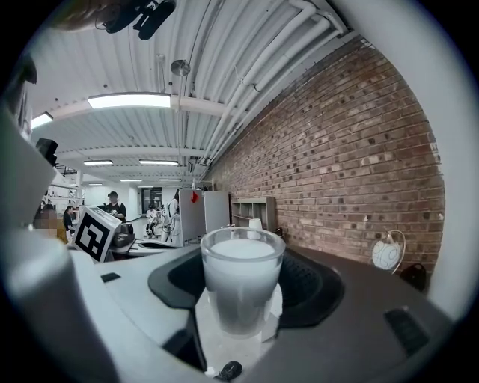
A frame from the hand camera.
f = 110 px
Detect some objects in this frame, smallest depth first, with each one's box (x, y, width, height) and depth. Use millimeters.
- white lamp: [247, 218, 15, 22], 1100 mm
- wooden shelf: [235, 197, 39, 7], 1300 mm
- white partition panel: [180, 189, 26, 55], 1794 mm
- white partition panel: [204, 192, 26, 41], 2150 mm

